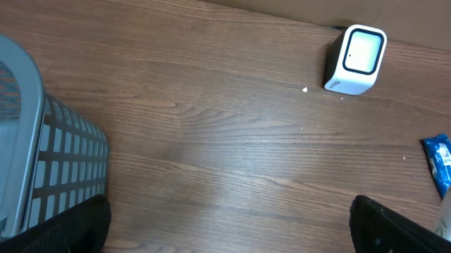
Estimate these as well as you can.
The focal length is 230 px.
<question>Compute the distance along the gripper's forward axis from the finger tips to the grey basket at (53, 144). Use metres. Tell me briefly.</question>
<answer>Close to 0.137 m.</answer>
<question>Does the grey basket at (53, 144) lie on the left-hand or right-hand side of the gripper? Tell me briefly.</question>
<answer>From what I can see, left.</answer>
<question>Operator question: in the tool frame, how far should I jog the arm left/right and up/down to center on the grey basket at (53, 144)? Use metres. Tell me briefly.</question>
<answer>Move the gripper 0.183 m left and 0.050 m down.</answer>
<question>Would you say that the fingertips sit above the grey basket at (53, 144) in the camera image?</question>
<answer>No.</answer>
